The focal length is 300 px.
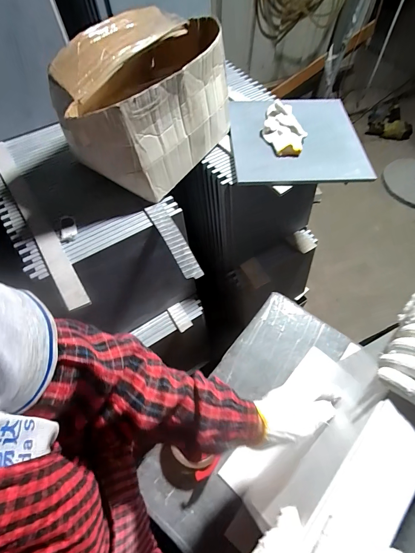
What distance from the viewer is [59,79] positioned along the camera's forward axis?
519 millimetres

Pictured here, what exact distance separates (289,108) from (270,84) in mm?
1143

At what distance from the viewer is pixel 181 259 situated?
0.582 m

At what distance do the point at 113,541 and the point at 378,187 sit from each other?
184.4cm

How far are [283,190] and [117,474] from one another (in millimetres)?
579

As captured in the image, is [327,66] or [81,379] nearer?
[81,379]

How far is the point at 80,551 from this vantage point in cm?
21.2

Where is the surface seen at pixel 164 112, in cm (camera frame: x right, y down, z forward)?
(-7.7, -29.3, 52.9)

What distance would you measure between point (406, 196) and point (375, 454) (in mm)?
1762

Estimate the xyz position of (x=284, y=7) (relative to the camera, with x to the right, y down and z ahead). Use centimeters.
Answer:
(36.1, -125.9, 138.3)

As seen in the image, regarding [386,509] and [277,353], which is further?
[277,353]

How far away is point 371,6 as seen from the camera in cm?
158.8

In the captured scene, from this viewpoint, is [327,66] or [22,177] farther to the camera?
[327,66]

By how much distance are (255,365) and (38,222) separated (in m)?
0.533

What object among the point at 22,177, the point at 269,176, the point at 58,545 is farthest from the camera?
the point at 22,177

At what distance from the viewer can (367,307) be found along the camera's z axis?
133.6cm

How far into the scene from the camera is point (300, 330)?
2.155 feet

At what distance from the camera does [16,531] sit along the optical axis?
0.524ft

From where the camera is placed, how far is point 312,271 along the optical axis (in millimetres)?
1364

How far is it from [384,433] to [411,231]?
1.633 metres

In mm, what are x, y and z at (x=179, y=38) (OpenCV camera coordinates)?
(-59, -492, 613)

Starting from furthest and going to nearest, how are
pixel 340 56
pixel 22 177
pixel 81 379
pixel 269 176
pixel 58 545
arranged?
pixel 340 56, pixel 22 177, pixel 269 176, pixel 81 379, pixel 58 545

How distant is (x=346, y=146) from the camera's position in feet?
2.271
